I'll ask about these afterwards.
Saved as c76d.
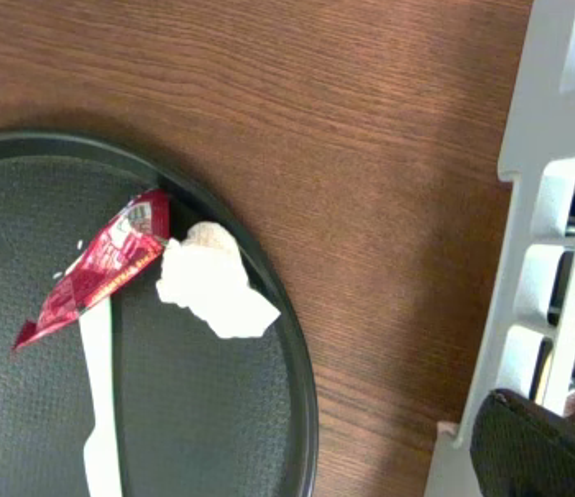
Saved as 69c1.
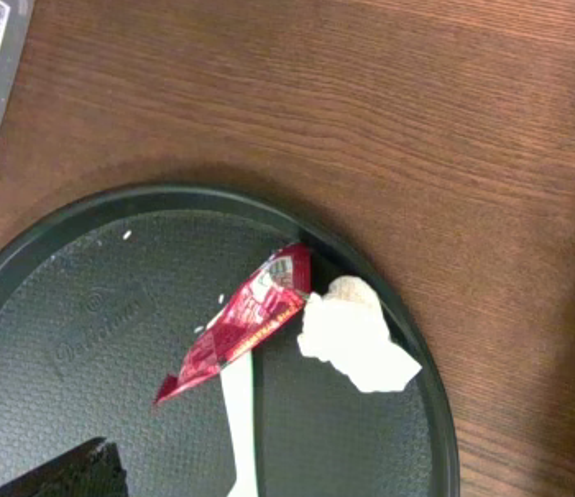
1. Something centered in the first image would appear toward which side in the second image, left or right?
right
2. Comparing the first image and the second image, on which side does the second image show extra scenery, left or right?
left
